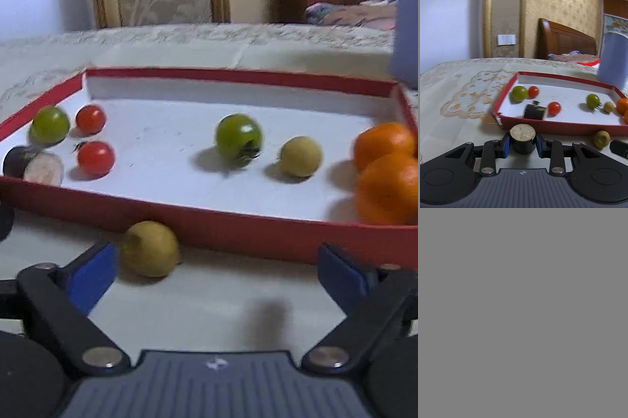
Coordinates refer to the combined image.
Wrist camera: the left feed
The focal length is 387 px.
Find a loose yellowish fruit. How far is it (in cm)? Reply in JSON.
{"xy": [148, 249], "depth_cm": 18.0}
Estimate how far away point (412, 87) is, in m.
0.39
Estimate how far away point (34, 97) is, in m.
0.44
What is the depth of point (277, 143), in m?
0.30
